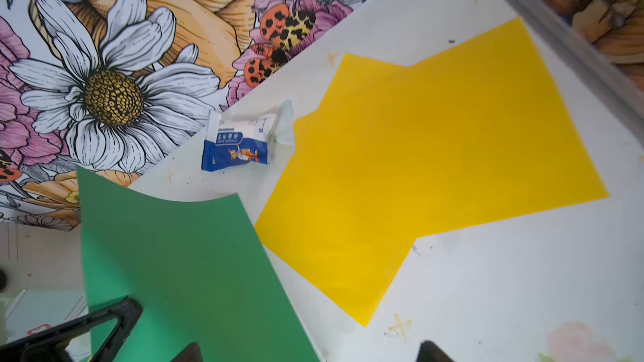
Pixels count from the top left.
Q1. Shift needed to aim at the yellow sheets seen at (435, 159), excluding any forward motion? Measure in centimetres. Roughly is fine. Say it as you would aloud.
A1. Fifteen centimetres right; two centimetres up

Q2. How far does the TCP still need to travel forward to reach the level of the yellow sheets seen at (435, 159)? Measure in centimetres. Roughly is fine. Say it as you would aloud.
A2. Twenty-two centimetres

